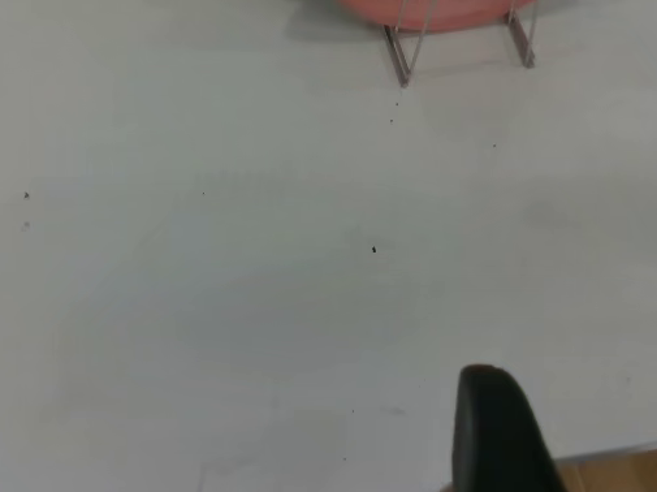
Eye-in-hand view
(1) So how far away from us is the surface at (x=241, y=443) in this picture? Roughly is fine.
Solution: Its depth is about 428 mm.
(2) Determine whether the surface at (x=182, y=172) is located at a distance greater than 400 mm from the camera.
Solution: Yep.
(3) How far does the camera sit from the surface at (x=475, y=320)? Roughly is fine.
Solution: Roughly 459 mm from the viewpoint.
